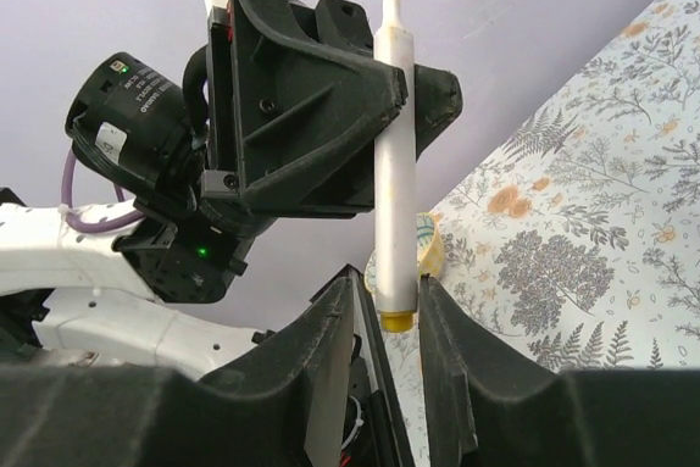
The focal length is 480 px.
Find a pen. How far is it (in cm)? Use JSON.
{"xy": [394, 148], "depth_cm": 14.3}
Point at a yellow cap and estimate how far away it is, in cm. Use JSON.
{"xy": [396, 322], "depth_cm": 14.1}
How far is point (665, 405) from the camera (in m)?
0.033
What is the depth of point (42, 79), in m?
0.579
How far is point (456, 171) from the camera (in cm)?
75.4
